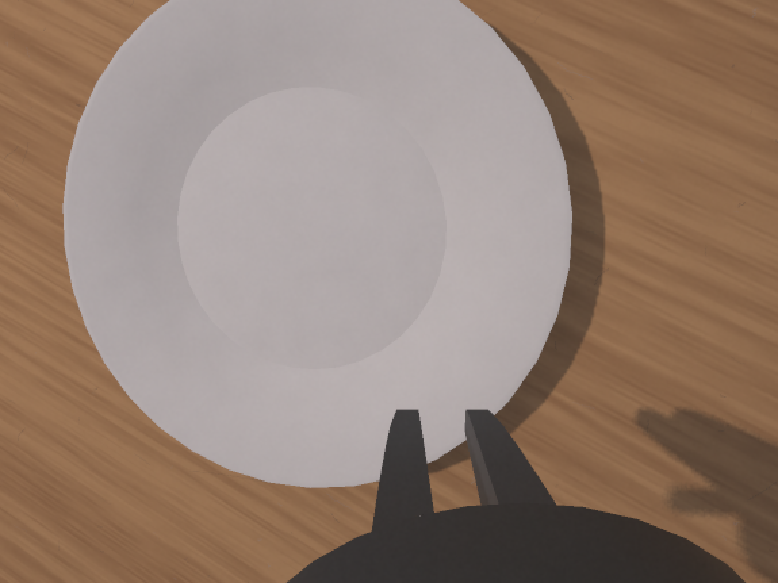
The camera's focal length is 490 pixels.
**Question:** In this image, is the plate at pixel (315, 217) less than 8.9 centimetres from the tips of the fingers? Answer yes or no.
**Answer:** No

**Question:** To get the tool pointing straight at pixel (131, 137), which way do I go and by how much? I need it in cm.
**Answer:** left 14.0; up 6.1

**Question:** What is the depth value of pixel (131, 137)? I need it in cm. Number only.
**Answer:** 24.3

